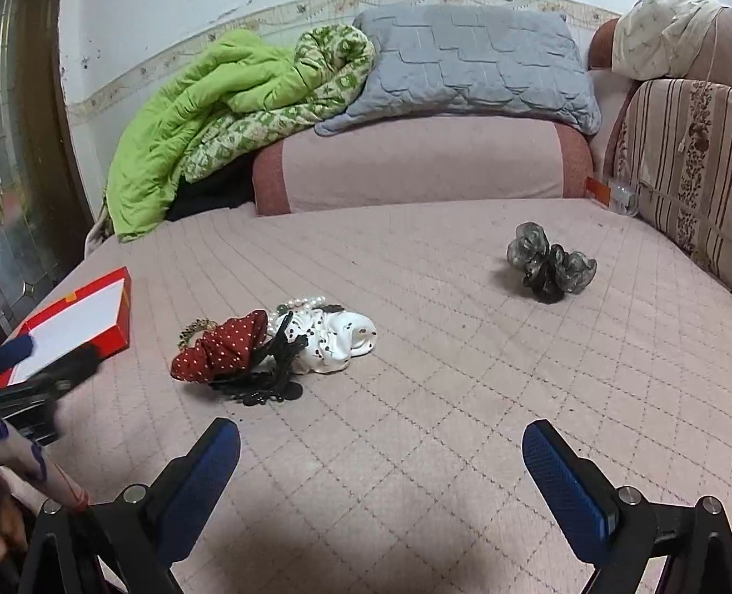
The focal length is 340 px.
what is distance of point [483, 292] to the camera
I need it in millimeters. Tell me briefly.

367 millimeters from the camera.

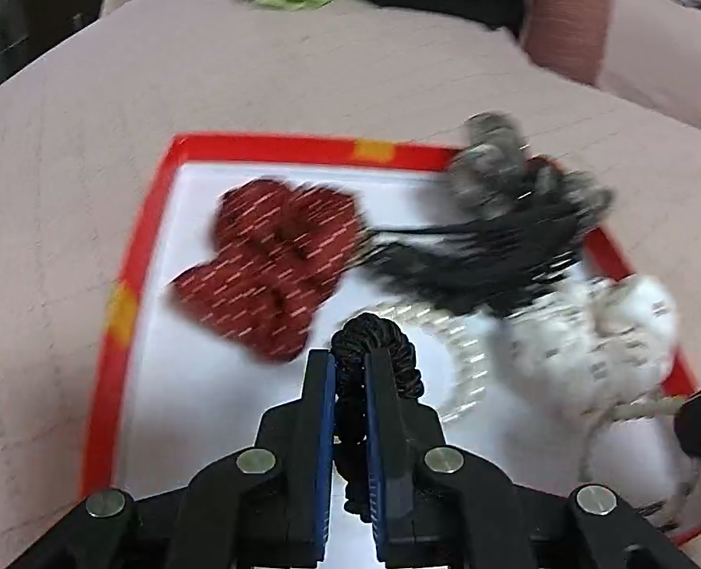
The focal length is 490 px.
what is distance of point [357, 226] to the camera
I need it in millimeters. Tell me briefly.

225 millimeters from the camera.

